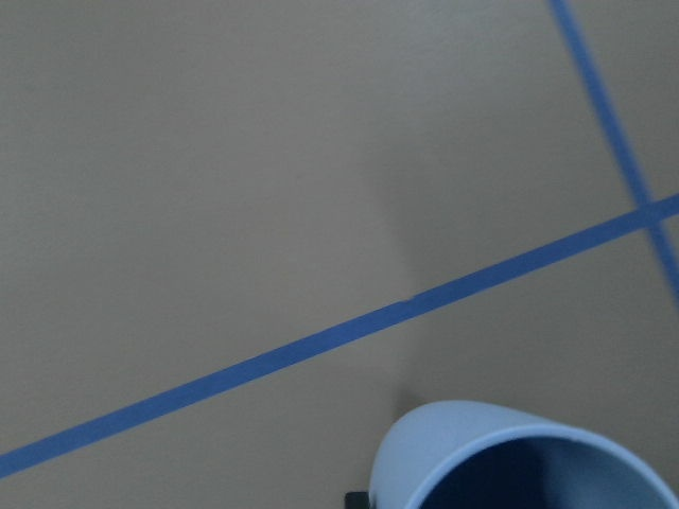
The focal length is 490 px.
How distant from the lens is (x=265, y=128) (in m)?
0.245

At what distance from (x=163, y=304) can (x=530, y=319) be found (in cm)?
17.4

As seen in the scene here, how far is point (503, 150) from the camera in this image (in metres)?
0.244

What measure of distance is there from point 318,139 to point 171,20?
9.8 cm

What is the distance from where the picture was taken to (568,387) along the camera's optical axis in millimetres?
230

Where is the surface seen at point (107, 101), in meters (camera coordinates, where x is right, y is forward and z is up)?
(-0.116, 0.246, 0.078)

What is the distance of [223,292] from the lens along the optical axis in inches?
9.21

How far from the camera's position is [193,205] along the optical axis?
9.41 inches

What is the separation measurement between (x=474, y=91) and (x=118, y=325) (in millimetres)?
207

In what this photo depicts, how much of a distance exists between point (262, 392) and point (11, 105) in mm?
190

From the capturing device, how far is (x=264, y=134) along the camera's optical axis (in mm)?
244

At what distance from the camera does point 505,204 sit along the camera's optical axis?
0.241 metres

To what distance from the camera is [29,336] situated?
0.230 metres

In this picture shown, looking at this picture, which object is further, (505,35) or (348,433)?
(505,35)

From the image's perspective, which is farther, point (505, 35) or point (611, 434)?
point (505, 35)

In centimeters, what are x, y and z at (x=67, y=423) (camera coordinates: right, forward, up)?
(-12.5, 22.5, -7.6)

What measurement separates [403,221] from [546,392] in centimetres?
10.4

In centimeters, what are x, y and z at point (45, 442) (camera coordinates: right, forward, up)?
(-13.4, 22.4, -8.5)

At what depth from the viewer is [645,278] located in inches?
9.32

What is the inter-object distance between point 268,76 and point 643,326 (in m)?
0.219
